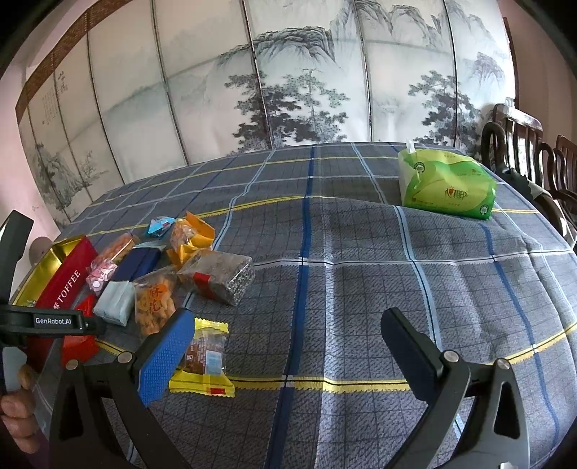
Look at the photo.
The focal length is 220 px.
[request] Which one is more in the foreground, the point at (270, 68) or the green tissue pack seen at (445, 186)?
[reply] The green tissue pack seen at (445, 186)
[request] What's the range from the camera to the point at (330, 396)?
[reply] 0.106m
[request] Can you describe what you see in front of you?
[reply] I see a cloth-covered table with a cluster of small wrapped packets on the left, next to a red and gold container, and a green plastic pack by itself on the far right. My two dark gripper fingers reach in from the bottom, and part of a hand shows at the lower left. Behind the table are a folding screen painted with trees and mountains, and some dark wooden chairs.
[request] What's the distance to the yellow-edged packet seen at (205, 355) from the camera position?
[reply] 0.121m
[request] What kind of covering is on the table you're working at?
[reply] The table is covered with a dark blue-grey plaid cloth with blue, white and yellow stripes.
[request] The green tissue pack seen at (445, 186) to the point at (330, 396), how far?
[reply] 0.248m
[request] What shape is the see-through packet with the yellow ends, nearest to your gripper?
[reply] Roughly rectangular
